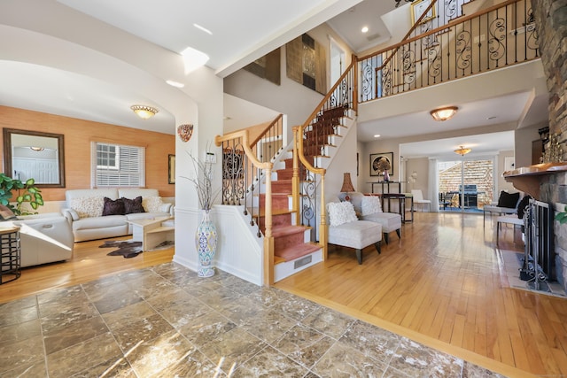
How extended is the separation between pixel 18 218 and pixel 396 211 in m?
8.31

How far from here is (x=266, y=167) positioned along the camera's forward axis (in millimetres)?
2551

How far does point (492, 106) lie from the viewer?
424 cm

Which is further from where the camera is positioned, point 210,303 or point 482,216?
point 482,216

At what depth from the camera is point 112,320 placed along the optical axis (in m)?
1.86

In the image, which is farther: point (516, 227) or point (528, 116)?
point (516, 227)

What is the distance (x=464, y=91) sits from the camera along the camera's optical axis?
386cm

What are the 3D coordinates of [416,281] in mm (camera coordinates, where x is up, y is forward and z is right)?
(-1033, 2578, 1481)

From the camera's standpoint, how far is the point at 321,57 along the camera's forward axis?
5773 mm

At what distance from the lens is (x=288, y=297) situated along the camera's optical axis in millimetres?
2234

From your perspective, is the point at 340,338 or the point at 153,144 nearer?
the point at 340,338

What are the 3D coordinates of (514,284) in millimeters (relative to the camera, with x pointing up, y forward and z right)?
(-1007, 2443, 2430)

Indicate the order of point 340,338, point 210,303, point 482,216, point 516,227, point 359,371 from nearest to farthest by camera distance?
point 359,371 → point 340,338 → point 210,303 → point 516,227 → point 482,216

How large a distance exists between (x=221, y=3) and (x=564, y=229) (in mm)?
3826

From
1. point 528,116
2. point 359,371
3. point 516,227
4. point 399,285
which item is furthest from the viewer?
point 516,227

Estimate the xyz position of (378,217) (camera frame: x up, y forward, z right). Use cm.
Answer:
(-51, 417, 171)

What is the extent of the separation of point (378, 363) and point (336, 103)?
5.52 meters

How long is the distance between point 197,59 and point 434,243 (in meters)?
4.82

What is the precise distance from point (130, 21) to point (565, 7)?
420 cm

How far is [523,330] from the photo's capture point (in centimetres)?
167

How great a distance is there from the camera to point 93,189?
17.6 feet

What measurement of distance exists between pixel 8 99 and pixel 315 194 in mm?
5675

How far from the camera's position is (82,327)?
176cm
